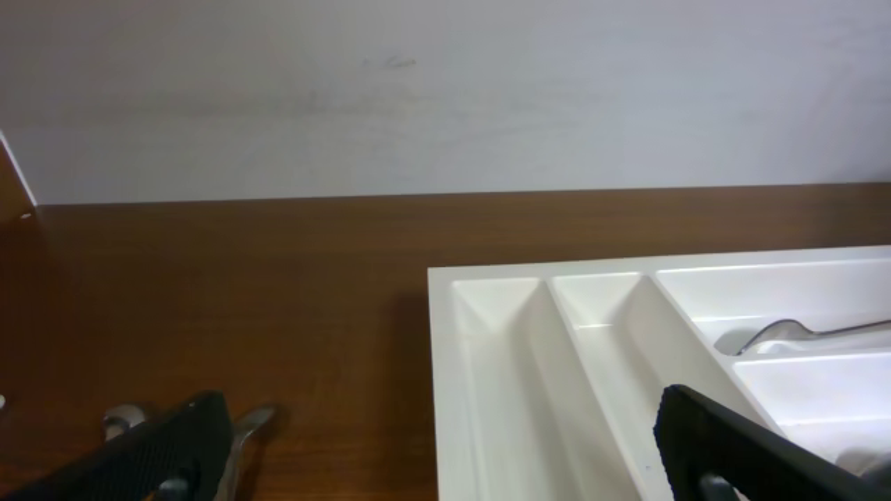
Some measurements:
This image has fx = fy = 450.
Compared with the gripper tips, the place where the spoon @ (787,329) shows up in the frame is higher.
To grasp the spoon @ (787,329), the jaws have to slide right.
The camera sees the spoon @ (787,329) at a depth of 360 mm.
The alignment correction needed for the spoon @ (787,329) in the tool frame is 274 mm right and 142 mm down.
